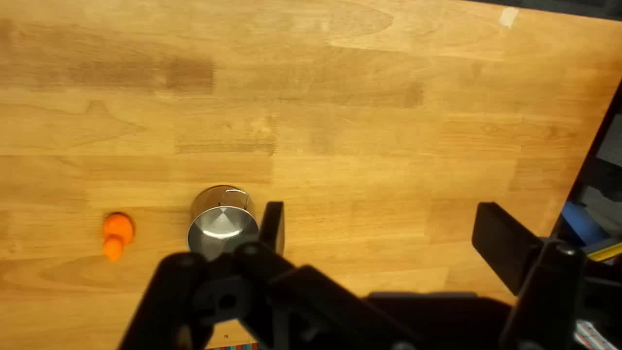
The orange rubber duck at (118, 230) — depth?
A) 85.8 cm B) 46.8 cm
B)
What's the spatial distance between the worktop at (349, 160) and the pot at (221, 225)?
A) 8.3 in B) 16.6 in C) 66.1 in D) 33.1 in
A)
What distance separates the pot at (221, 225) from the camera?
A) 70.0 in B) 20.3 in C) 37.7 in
B)
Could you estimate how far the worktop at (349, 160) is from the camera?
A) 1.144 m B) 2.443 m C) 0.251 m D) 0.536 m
D)
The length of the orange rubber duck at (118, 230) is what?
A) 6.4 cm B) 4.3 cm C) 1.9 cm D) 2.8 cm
A)
